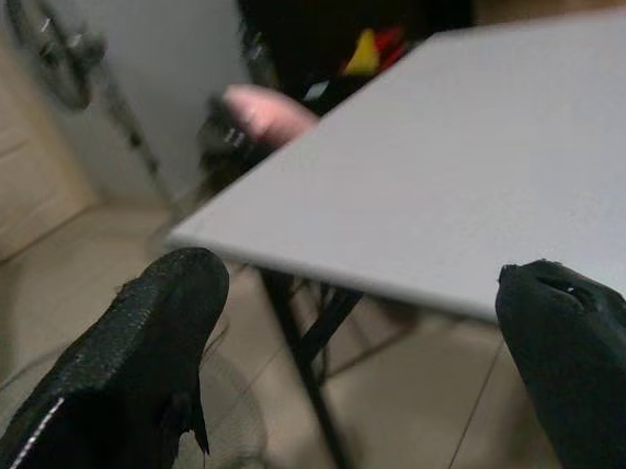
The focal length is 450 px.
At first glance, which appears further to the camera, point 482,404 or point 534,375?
point 482,404

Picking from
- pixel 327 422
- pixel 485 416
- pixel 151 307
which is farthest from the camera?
pixel 485 416

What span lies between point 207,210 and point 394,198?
221mm

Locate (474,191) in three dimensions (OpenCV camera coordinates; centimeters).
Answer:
(14.1, -3.8, 38.9)

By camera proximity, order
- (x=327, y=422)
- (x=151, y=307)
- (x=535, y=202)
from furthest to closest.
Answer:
(x=327, y=422), (x=535, y=202), (x=151, y=307)

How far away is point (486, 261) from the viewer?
12.30 inches

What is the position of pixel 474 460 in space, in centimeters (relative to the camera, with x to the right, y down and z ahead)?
(29.4, 41.4, 80.0)

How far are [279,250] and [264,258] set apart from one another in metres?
0.014

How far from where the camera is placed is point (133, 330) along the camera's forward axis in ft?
0.217

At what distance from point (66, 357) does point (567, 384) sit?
7.8cm

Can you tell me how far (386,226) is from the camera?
0.382 meters

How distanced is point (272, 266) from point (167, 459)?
0.319 metres

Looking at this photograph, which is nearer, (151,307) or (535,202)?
(151,307)

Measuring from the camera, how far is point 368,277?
1.093ft

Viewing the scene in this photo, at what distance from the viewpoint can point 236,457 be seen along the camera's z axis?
926 millimetres

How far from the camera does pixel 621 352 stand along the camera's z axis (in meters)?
0.064

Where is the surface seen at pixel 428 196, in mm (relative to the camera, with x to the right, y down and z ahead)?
(104, -34, 403)

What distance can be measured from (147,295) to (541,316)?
0.070m

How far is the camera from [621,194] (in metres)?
0.332

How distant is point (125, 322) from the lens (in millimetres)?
68

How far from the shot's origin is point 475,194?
384mm

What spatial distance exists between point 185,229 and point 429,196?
0.862ft

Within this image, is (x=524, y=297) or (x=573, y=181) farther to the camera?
(x=573, y=181)
